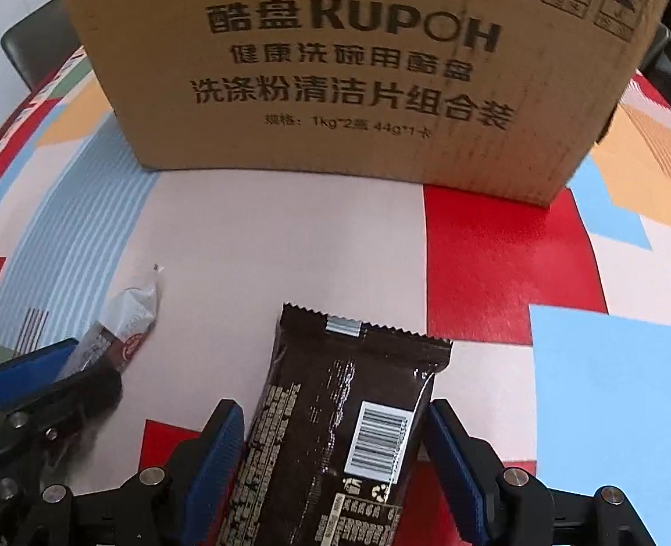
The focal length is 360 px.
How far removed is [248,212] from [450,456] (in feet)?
0.442

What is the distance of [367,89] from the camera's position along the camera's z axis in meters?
0.128

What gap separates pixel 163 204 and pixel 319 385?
0.128 meters

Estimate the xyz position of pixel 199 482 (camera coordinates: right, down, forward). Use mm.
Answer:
(-33, 49, 70)

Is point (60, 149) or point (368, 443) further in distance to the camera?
point (60, 149)

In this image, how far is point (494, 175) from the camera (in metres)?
0.157

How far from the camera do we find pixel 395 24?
10.1 centimetres

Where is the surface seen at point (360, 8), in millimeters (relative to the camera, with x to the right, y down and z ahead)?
(8, -90, 97)

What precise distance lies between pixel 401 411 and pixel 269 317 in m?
0.063

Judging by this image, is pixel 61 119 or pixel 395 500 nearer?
pixel 395 500

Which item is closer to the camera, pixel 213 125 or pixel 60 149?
pixel 213 125

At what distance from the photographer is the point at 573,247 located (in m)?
0.158

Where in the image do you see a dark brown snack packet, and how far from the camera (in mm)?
(334, 467), 96 mm

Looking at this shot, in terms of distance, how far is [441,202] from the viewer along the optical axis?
169 mm

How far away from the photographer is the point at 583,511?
57mm

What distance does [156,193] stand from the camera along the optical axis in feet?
0.580

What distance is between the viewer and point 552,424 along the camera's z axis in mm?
114

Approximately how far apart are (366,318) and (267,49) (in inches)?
4.39

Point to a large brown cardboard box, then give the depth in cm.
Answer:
(357, 54), 11.4 cm
